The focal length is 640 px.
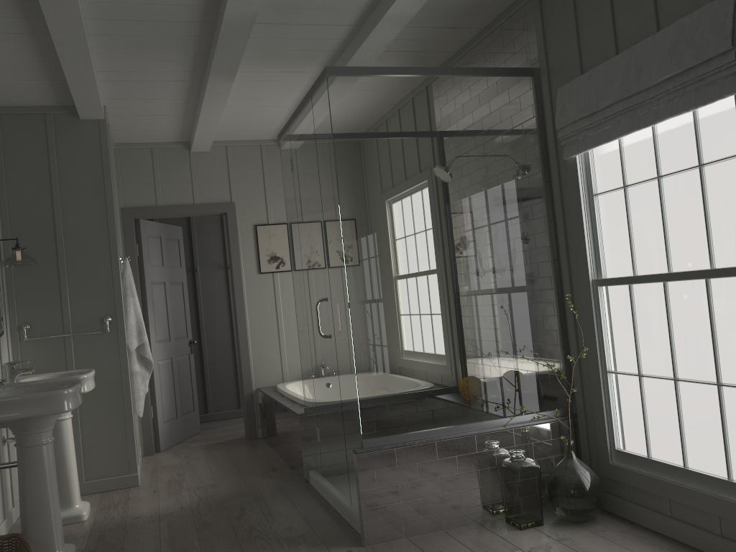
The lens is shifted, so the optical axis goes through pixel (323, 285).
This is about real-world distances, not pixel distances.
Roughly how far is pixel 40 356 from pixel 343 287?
2.49 m

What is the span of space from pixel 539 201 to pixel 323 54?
5.53 ft

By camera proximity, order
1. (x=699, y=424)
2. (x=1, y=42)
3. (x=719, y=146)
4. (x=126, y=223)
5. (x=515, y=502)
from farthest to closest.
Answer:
(x=126, y=223) → (x=1, y=42) → (x=515, y=502) → (x=699, y=424) → (x=719, y=146)

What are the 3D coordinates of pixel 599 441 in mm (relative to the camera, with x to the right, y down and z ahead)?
(1400, 791, 3229)

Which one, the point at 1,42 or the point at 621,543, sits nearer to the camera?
the point at 621,543

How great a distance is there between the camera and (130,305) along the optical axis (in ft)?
15.5

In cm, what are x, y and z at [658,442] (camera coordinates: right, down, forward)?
(152, 71, 288)

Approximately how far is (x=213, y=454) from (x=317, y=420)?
5.78ft

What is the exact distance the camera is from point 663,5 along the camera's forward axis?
2.63 meters

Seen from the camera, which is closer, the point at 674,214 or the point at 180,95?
the point at 674,214

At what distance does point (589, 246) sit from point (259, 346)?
3417 mm

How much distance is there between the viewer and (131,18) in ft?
11.0

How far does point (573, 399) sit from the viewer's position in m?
3.42

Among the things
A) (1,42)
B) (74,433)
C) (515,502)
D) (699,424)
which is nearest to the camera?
(699,424)

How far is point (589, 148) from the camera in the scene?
3.07m

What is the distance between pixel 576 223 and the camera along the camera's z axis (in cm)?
325

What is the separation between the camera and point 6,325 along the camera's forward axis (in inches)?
169

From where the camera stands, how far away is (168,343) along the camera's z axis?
19.7 feet

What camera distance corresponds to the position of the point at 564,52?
3.25 meters

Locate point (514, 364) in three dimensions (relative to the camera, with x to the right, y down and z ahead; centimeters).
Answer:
(101, 41, 337)

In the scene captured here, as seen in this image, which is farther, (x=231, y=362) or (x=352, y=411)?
(x=231, y=362)

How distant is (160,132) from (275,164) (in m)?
1.12

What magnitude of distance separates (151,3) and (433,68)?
58.0 inches
